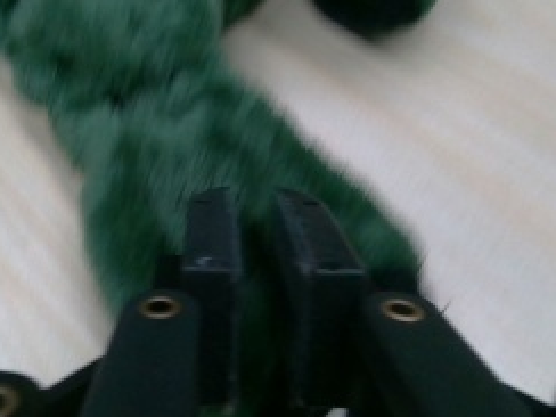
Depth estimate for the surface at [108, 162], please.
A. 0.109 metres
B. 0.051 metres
A
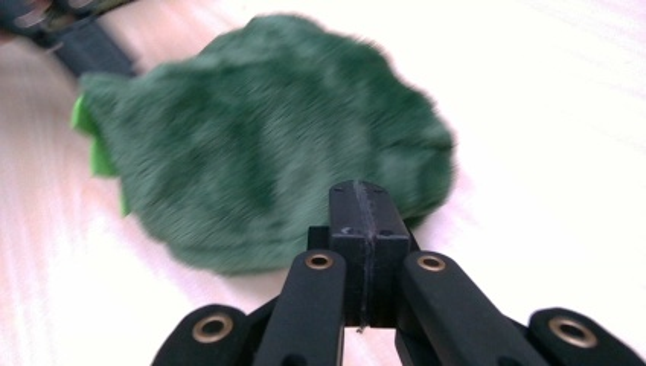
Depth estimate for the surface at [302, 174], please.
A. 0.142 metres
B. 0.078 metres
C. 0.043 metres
A
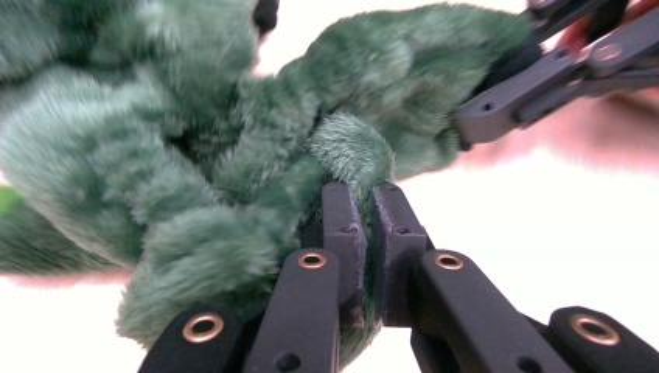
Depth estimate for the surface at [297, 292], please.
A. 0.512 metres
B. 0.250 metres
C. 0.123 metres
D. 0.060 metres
D
